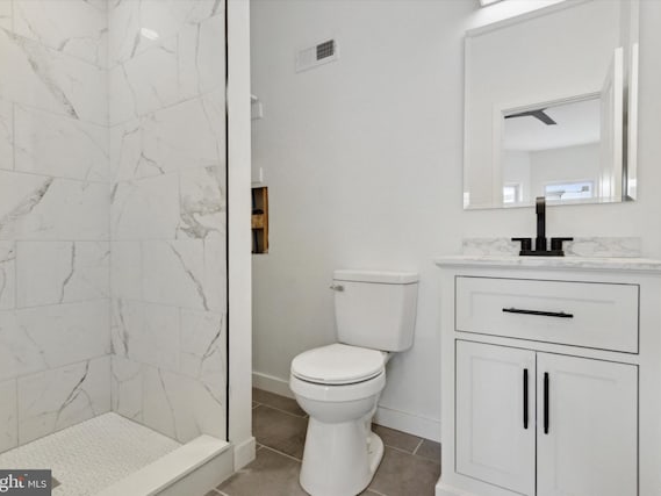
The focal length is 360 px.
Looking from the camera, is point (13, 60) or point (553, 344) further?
point (13, 60)

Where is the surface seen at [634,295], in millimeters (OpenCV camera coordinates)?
(910, 142, 1055)

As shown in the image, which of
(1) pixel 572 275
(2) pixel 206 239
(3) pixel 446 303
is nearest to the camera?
(1) pixel 572 275

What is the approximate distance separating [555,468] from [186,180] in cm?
180

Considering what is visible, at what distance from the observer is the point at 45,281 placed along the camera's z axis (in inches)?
70.5

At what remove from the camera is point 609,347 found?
109cm

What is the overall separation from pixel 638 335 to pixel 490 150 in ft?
3.13

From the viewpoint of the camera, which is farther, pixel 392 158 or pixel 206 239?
pixel 392 158

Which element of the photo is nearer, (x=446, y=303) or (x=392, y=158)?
(x=446, y=303)

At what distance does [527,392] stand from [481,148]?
107cm

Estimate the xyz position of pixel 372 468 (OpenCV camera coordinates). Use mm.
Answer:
(181, 947, 1553)

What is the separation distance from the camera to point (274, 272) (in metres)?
2.42

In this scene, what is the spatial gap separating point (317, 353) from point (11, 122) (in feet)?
5.62

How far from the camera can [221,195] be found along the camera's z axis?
157 centimetres

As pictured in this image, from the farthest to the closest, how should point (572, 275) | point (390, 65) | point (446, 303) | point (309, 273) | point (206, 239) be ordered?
1. point (309, 273)
2. point (390, 65)
3. point (206, 239)
4. point (446, 303)
5. point (572, 275)

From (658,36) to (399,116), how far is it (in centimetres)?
105

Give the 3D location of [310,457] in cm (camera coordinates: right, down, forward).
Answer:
(-8, 84, 146)

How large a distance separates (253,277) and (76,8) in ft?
5.68

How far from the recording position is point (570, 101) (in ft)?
4.89

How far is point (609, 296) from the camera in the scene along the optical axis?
3.57 feet

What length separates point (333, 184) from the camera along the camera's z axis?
6.99 feet

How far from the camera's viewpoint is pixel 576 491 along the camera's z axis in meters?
1.12

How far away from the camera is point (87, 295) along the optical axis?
1.95m
